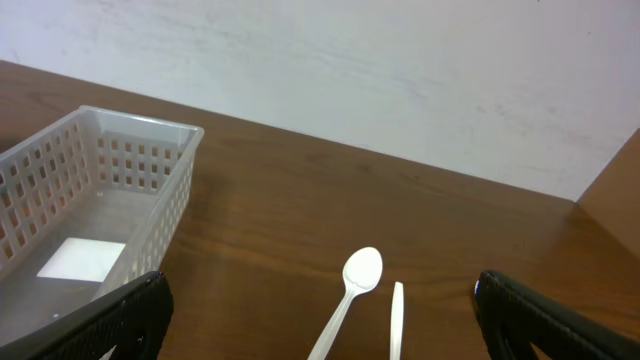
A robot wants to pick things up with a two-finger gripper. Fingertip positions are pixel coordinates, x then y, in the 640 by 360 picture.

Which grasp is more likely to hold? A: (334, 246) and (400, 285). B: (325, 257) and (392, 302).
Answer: A

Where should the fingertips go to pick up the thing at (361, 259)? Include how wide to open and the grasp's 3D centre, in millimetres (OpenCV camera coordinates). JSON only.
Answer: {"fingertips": [[342, 256], [387, 279]], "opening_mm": 52, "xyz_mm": [51, 96, 350]}

